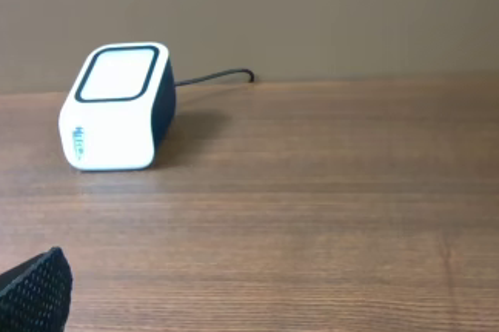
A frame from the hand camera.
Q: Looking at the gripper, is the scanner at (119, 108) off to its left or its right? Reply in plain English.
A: Horizontally, the scanner at (119, 108) is offset from the gripper to the left.
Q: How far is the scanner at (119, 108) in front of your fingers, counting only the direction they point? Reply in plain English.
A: Along the gripper's pointing direction, the scanner at (119, 108) lies ahead of the fingertips by 339 millimeters.
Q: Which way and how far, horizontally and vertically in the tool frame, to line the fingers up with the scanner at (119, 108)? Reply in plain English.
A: The in-plane displacement from the gripper axis to the scanner at (119, 108) amounts to 179 millimeters to the left and 130 millimeters down.
